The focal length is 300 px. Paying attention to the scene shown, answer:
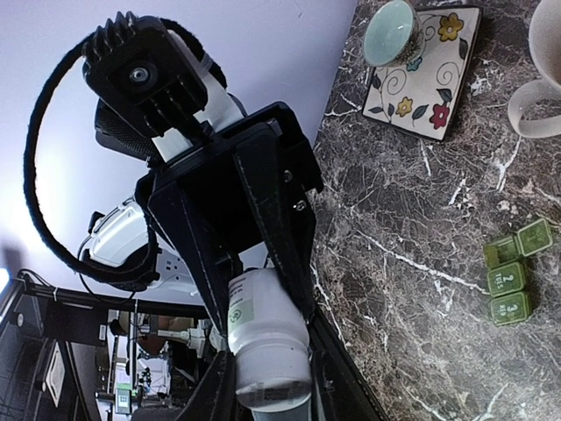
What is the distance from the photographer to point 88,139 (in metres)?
0.60

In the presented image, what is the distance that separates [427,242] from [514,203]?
0.13 metres

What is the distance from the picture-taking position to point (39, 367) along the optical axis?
3263 millimetres

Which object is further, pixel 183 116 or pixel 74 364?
pixel 74 364

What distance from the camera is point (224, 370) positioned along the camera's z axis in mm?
81

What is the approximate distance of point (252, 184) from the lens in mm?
127

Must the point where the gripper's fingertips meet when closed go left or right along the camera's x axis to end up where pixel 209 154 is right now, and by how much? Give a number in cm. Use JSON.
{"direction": "left", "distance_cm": 3.1}

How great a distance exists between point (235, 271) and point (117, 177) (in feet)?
2.03

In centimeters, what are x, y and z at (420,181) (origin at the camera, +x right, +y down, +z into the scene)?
(20.9, -4.3, 38.9)

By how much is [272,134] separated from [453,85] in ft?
1.09

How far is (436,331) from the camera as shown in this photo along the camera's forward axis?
0.32 meters

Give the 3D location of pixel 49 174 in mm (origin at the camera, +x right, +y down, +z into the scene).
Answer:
(-546, -89, 594)

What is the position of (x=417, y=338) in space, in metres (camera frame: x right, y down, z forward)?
(0.193, 0.169, 0.343)

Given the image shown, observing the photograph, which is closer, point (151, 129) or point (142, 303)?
point (151, 129)

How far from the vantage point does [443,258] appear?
1.091 feet

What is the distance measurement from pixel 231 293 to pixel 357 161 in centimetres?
47.6

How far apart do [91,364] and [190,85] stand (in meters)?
6.28

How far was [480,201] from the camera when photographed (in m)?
0.29

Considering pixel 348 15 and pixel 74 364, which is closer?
pixel 348 15

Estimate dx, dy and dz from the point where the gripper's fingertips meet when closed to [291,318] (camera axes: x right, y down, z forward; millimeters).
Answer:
(6, -15, 4)

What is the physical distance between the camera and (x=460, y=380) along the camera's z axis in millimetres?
265

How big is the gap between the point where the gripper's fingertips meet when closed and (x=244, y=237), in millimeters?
90

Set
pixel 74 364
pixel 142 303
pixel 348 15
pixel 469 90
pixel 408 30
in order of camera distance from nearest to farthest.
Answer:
pixel 469 90 < pixel 408 30 < pixel 348 15 < pixel 142 303 < pixel 74 364

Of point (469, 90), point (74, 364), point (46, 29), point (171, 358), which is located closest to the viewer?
point (469, 90)

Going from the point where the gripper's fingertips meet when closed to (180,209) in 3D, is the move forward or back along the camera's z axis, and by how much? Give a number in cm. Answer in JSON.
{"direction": "forward", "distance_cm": 4.0}

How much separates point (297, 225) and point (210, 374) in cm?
9.7

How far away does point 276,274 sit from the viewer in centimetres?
11.6
